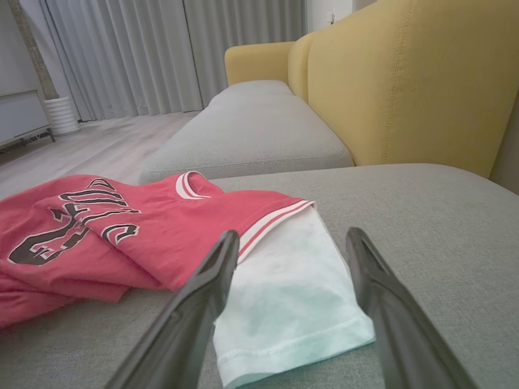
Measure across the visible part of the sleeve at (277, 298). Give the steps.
True size ~ 11.4 cm
Opposite edges: (251, 226), (302, 366)
Size in the image = sqrt((302 - 251)**2 + (366 - 226)**2) = 149 px
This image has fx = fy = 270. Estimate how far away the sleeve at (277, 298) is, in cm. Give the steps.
Depth = focal length * true size / size in the image = 270 * 11.4 / 149 = 20.7 cm
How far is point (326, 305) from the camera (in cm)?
19.4
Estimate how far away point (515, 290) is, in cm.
21.7
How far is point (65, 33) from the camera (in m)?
2.997
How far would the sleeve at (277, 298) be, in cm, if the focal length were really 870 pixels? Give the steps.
Depth = focal length * true size / size in the image = 870 * 11.4 / 149 = 66.6 cm
